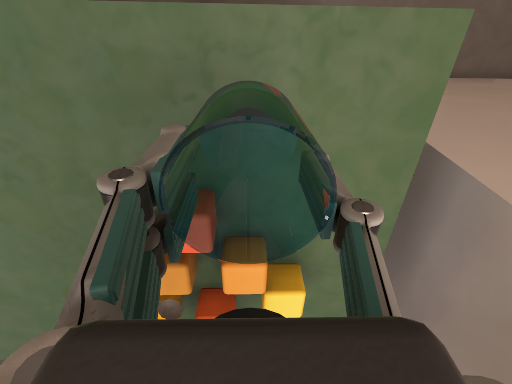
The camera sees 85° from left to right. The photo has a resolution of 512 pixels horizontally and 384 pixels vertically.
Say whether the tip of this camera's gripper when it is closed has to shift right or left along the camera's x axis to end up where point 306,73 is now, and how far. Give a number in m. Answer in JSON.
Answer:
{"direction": "right", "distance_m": 0.050}

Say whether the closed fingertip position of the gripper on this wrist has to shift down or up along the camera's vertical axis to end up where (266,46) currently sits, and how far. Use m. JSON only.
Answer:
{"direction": "up", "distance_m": 0.121}

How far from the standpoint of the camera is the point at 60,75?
24.8cm

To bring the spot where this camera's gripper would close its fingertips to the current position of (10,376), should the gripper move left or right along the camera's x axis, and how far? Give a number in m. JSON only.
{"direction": "left", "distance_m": 0.031}

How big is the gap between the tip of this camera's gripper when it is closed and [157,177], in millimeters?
48

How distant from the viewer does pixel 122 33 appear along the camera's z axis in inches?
9.12

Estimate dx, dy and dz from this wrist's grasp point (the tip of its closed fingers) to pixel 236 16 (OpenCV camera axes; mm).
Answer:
(-12, -139, 95)

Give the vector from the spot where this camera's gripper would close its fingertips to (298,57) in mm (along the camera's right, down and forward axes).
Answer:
(41, -114, 113)

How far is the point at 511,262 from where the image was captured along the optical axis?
0.345m

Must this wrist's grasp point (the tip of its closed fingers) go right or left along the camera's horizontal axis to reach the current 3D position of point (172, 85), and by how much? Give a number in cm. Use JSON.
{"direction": "left", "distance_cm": 7.3}

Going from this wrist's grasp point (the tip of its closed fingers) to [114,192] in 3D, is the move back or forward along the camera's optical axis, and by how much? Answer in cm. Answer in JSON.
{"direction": "back", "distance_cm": 4.9}

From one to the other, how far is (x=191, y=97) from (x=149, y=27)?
63 millimetres

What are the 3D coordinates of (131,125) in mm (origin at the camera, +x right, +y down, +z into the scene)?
(-123, -65, 274)

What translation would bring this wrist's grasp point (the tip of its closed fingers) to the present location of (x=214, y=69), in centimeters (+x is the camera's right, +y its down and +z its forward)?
(-3.3, -10.5, 11.6)

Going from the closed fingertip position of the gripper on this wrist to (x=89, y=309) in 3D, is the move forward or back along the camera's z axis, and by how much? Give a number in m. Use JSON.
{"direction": "back", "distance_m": 0.078}

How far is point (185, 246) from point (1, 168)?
21.3cm

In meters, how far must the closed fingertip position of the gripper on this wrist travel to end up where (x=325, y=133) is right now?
0.178

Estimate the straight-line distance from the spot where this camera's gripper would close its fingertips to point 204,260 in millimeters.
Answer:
273

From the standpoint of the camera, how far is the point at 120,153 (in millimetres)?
290

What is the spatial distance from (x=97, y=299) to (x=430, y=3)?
1219mm
